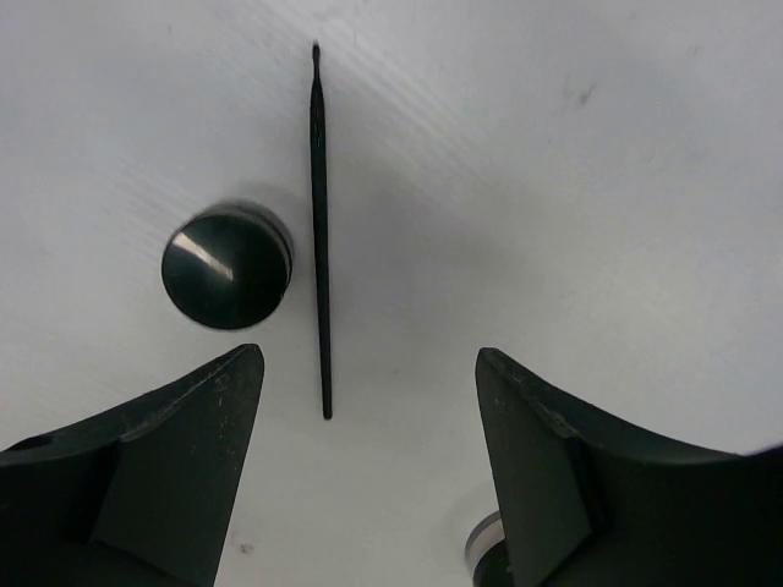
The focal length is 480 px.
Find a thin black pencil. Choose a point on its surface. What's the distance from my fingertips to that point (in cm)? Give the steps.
Where the fingertips would meet: pixel (368, 355), depth ≈ 14.9 cm
Thin black pencil: pixel (316, 97), depth ≈ 18.1 cm
Ahead = object depth - fingertip depth = 18.1 - 14.9 = 3.2 cm
Right of the fingertips ≈ -2.1 cm
Down from the fingertips ≈ -9.4 cm
Distance = √(ahead² + right² + down²) = √(3.2² + (-2.1)² + (-9.4)²) = 10.1 cm
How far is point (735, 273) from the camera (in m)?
0.227
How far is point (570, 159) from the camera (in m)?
0.200
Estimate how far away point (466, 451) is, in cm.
24.5
